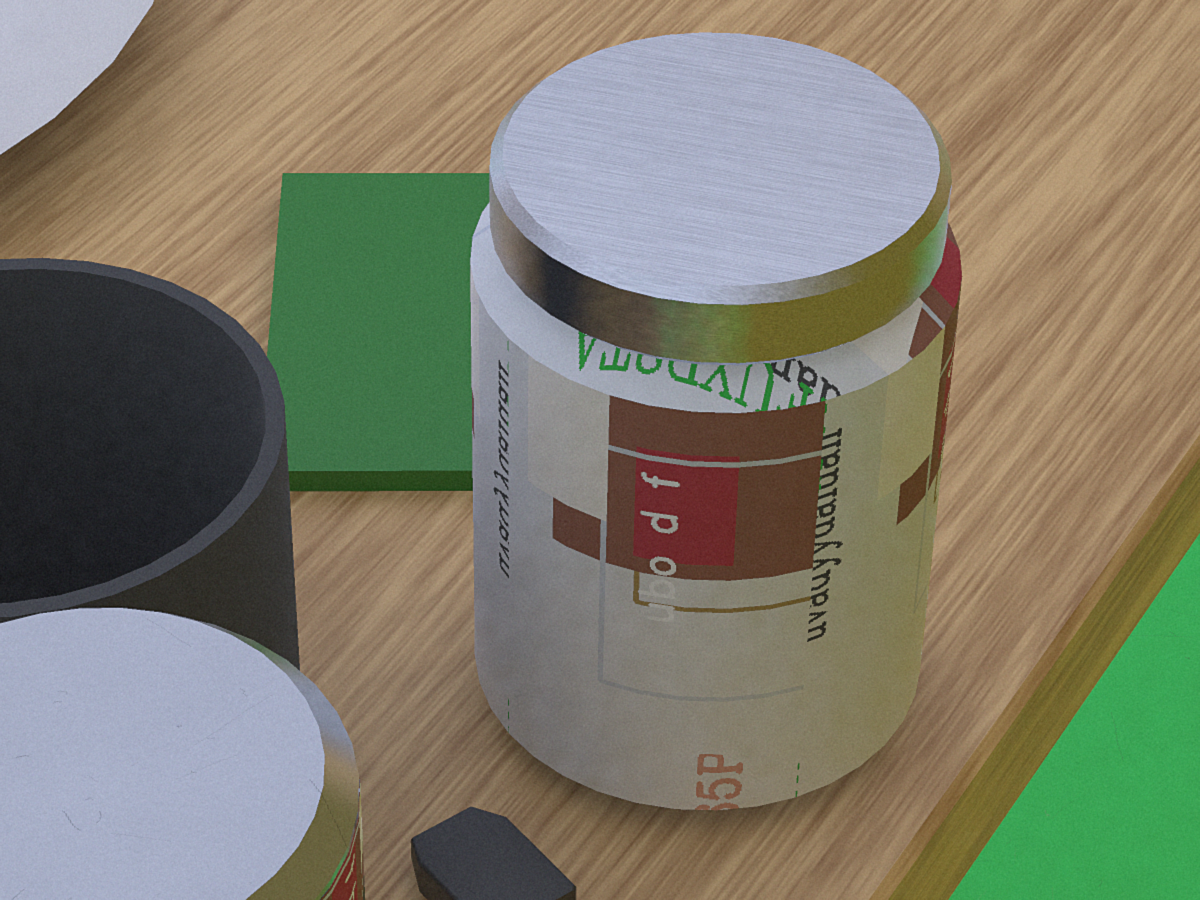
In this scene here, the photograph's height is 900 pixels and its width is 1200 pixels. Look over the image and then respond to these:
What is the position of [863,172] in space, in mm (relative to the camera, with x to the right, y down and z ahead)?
(40, -43, 514)

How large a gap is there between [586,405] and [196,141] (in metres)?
0.23

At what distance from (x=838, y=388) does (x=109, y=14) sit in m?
0.27

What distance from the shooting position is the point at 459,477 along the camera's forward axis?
624 millimetres

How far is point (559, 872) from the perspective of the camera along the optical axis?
54.3cm

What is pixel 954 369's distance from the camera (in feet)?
2.15

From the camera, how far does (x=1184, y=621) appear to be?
1593 mm

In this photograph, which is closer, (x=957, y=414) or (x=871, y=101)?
(x=871, y=101)

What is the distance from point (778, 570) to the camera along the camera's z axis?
0.52m

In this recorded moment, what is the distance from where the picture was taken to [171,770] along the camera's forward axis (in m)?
0.40

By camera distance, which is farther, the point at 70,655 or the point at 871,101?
the point at 871,101

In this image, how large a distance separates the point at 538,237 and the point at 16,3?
0.27 meters

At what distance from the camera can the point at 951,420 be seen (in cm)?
64.4

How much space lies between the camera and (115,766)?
0.40 m

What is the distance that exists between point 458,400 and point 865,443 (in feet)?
0.46

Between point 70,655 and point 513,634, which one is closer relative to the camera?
point 70,655

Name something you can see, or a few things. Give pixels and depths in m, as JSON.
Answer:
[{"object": "jar", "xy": [709, 416], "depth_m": 0.502}]

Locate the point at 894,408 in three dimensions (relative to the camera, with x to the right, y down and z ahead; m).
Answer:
(0.045, -0.006, 0.515)
